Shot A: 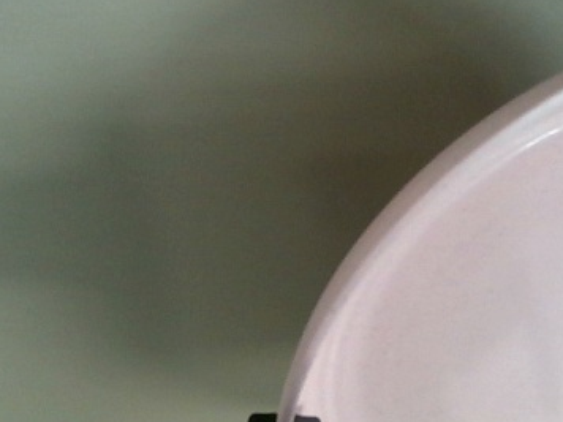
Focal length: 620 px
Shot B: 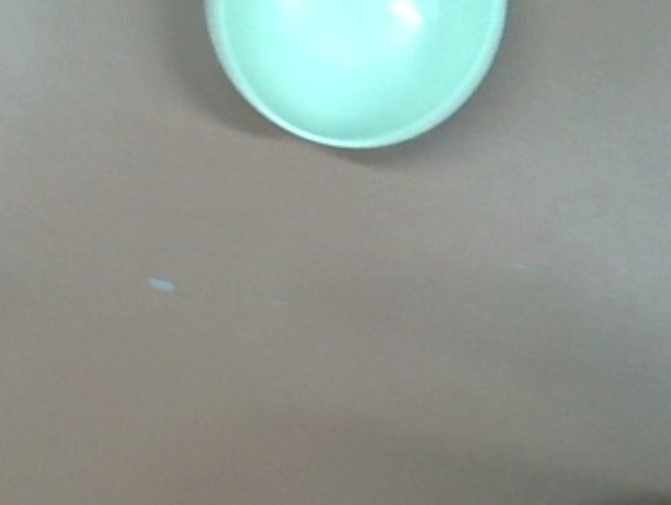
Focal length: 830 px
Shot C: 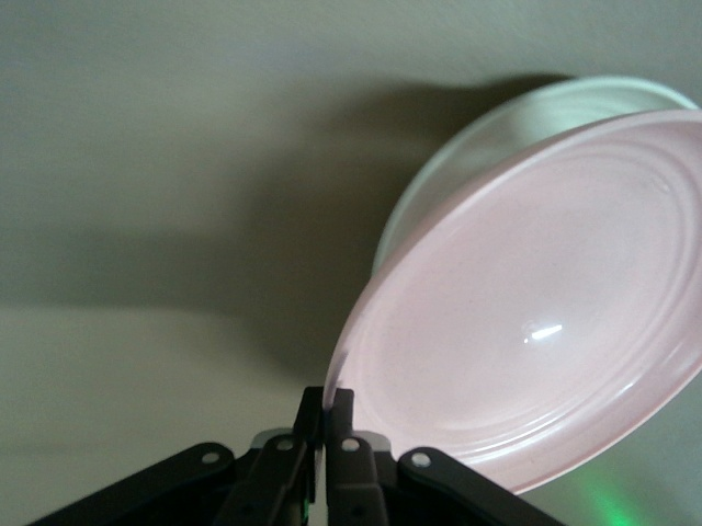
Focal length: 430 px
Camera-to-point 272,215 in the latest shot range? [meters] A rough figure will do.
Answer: 0.20 metres
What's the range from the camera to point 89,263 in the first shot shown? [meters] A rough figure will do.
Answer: 0.24 metres
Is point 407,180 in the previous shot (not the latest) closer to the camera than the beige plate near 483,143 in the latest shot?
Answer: no
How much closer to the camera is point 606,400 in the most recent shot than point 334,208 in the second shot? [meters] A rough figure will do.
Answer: 0.24 metres
